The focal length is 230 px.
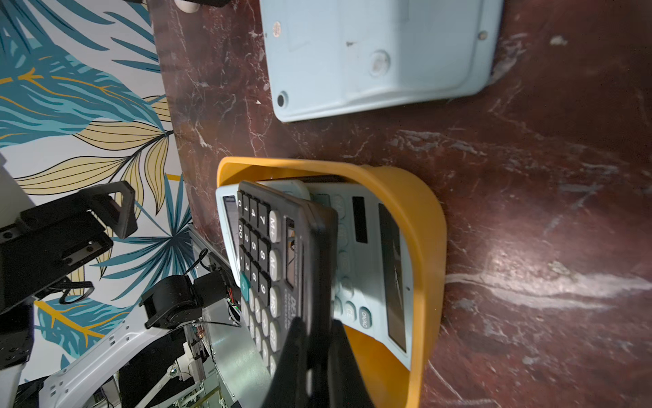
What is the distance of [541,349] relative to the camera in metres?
0.131

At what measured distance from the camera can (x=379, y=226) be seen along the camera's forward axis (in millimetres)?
157

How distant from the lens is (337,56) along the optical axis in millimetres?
131

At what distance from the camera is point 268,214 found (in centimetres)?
13.8

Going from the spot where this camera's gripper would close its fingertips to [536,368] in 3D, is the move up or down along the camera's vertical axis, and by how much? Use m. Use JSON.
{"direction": "down", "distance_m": 0.042}

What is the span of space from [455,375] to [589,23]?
0.208 m

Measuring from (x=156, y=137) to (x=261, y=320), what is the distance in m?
0.709

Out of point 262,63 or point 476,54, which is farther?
point 262,63

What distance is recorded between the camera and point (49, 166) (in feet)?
1.722

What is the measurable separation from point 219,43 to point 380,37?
0.307 metres

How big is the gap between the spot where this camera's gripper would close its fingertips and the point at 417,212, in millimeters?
68

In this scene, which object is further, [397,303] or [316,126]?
[316,126]

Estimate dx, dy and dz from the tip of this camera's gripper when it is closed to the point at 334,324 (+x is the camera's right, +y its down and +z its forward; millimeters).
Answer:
(5, -7, -8)

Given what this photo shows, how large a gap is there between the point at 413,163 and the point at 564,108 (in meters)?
0.075

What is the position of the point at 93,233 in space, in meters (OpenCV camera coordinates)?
(-0.259, 0.035, 0.260)

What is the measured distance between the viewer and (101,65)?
552 millimetres

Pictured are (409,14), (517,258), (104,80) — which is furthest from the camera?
(104,80)

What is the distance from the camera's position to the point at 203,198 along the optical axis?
556 millimetres

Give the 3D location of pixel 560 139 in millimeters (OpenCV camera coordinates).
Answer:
(113, -26, 107)

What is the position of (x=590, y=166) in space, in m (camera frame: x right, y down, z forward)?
(0.121, -0.014, 0.102)

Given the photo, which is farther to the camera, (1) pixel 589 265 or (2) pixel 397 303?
(2) pixel 397 303

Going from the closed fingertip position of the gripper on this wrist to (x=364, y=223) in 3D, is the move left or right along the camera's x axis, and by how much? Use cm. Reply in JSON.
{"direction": "right", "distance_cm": 3.1}

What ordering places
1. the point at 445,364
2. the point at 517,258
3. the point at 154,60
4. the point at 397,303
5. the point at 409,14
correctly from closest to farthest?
1. the point at 409,14
2. the point at 517,258
3. the point at 397,303
4. the point at 445,364
5. the point at 154,60

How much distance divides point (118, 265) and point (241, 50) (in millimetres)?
687

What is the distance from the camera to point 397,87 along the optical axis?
0.376 ft

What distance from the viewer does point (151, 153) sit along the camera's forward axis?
0.651 meters

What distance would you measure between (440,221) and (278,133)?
0.200 meters
